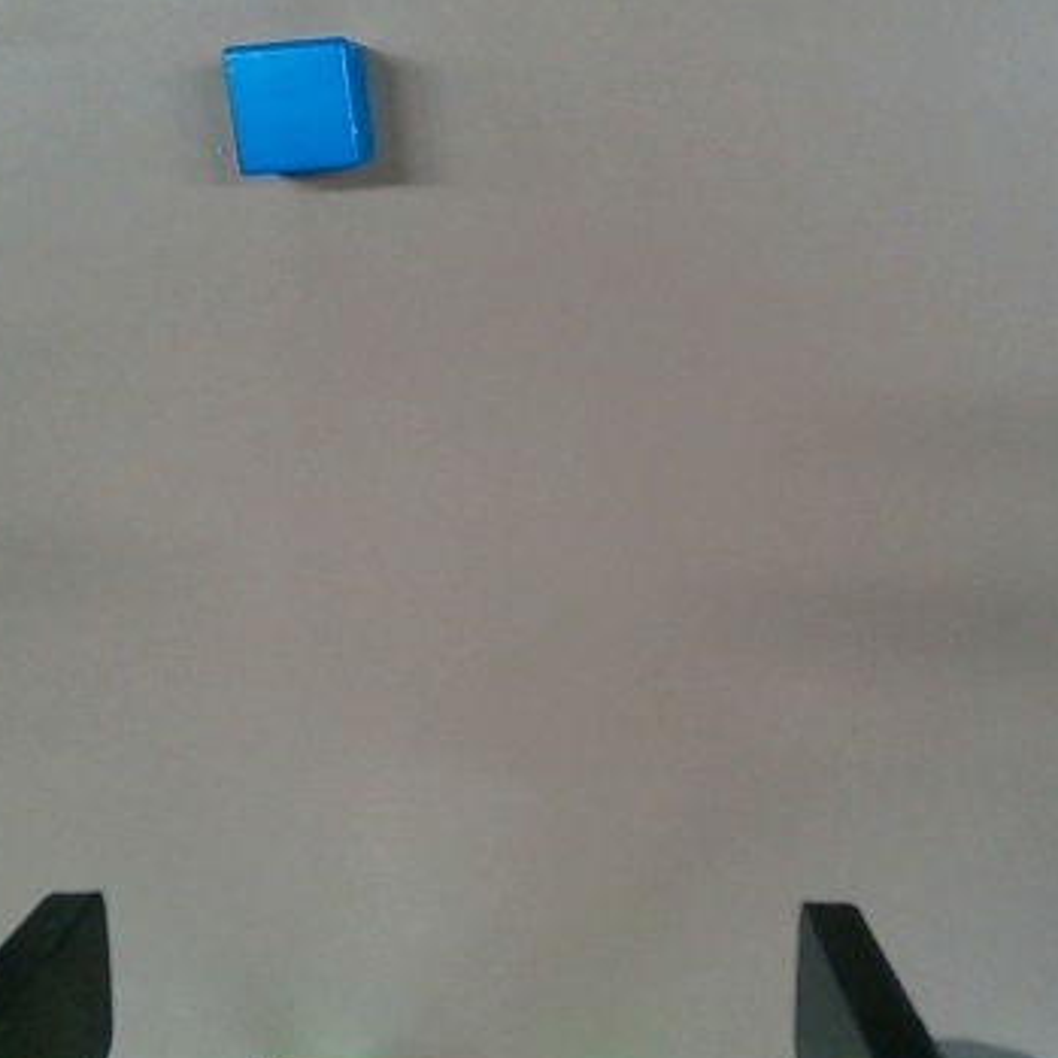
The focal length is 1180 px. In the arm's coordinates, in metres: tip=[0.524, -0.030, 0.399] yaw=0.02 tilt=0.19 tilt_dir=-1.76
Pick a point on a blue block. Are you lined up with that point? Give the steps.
Blue block: at (298, 95)
Spot straight below the gripper: (544, 378)
Gap right in the image ~ -0.097 m
Gap up in the image ~ 0.124 m
Image right, in the arm's axes = (cos(yaw), sin(yaw)) = (cos(0.02), sin(0.02)) = (1.000, 0.020)
Image up, in the arm's axes = (-sin(yaw), cos(yaw)) = (-0.020, 1.000)
Move = gap right * image right + gap up * image up = -0.097 * (1.000, 0.020) + 0.124 * (-0.020, 1.000) = (-0.099, 0.122) m
Target = tip + move = (0.524, -0.030) + (-0.099, 0.122) = (0.425, 0.092) m
Distance to move = sqrt((-0.099)**2 + 0.122**2) = 0.157 m
Lined up (within 0.02 m)? 0.157 >= 0.02, so no
